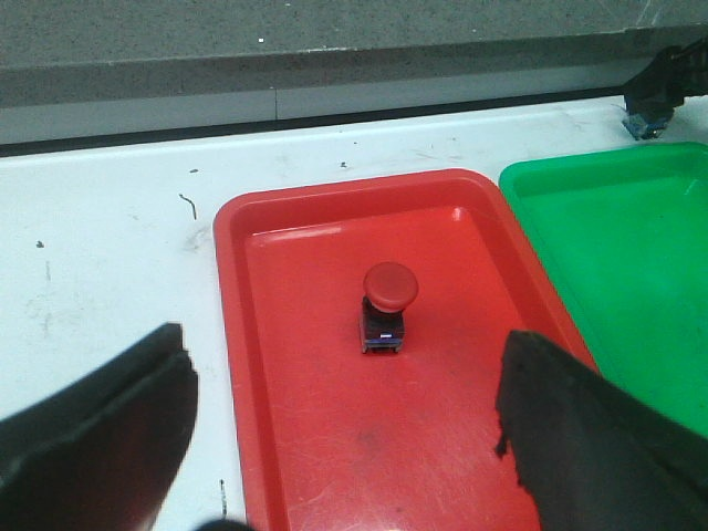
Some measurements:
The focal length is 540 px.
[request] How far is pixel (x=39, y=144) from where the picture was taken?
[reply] Around 528 millimeters.
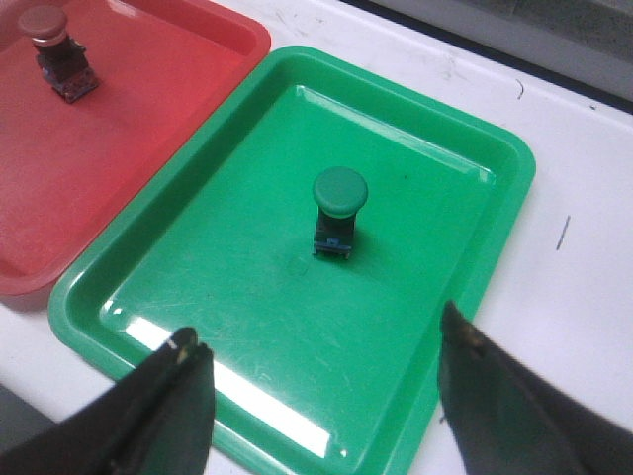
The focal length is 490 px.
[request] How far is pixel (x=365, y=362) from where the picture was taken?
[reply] Around 342 millimeters.
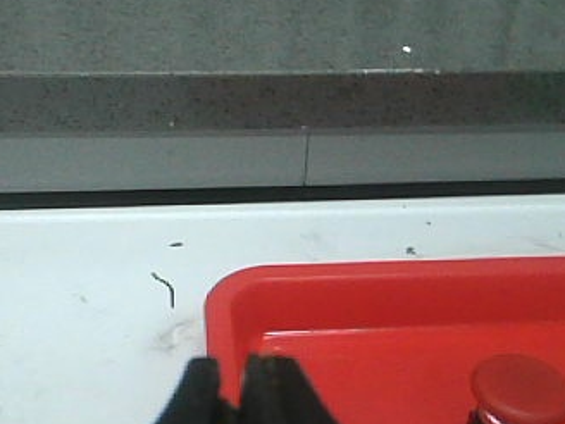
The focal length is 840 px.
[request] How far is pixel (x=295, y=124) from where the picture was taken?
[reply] Around 539 millimeters.
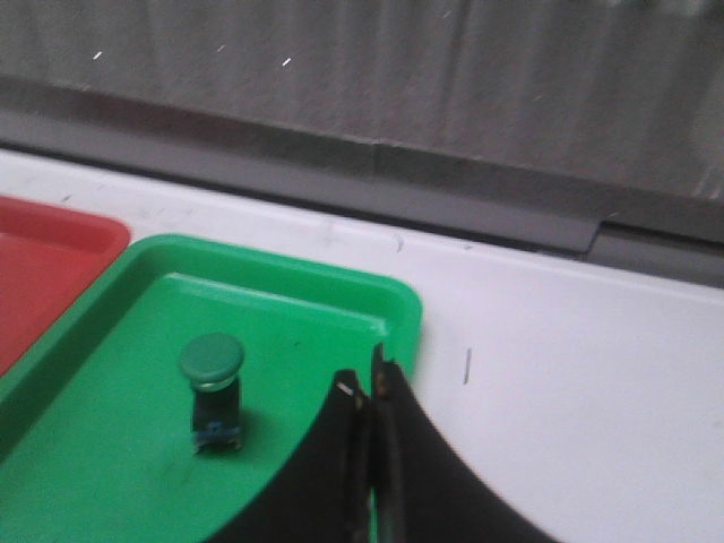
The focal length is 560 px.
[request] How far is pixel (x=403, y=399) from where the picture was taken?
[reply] Around 96 millimeters.
